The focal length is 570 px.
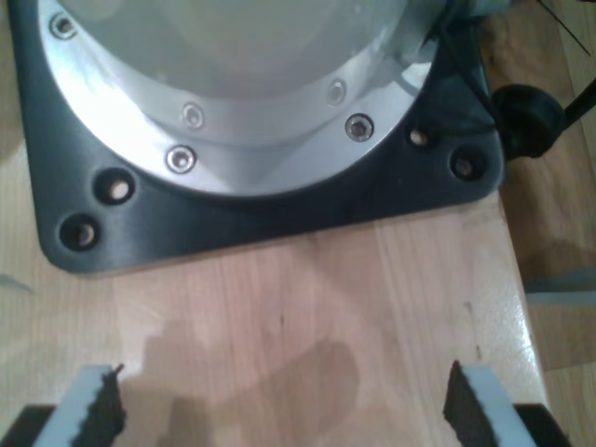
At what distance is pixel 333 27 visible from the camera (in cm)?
8.5

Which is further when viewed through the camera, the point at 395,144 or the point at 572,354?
the point at 572,354

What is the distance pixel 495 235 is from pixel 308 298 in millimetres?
64

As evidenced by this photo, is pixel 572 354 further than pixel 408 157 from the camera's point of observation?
Yes

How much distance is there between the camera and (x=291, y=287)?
0.179 metres

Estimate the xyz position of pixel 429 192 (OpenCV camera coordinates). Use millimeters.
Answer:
(41, -11, 180)

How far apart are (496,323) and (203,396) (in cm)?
9.4

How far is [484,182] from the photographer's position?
181 mm

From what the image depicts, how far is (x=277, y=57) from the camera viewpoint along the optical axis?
0.090m

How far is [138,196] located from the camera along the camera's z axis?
0.573 feet

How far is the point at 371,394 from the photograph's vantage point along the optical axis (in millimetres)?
176

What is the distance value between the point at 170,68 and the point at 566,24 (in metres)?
1.099

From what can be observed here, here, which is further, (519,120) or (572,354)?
(572,354)

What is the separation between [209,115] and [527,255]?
0.929 meters

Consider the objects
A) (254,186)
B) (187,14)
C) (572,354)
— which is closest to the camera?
(187,14)

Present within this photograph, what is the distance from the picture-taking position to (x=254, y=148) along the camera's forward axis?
5.47 inches

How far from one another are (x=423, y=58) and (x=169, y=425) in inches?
5.10

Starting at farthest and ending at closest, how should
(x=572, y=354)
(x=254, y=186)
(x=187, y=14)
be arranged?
(x=572, y=354) → (x=254, y=186) → (x=187, y=14)

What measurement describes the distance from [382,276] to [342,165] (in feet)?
0.132

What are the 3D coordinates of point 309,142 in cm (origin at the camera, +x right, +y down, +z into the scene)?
(0.3, -2.2, 14.6)

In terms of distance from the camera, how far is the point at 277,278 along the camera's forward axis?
17.9 cm

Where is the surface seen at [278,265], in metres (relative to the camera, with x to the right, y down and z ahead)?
(-0.006, 0.012, 0.179)

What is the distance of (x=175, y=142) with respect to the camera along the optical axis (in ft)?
0.474
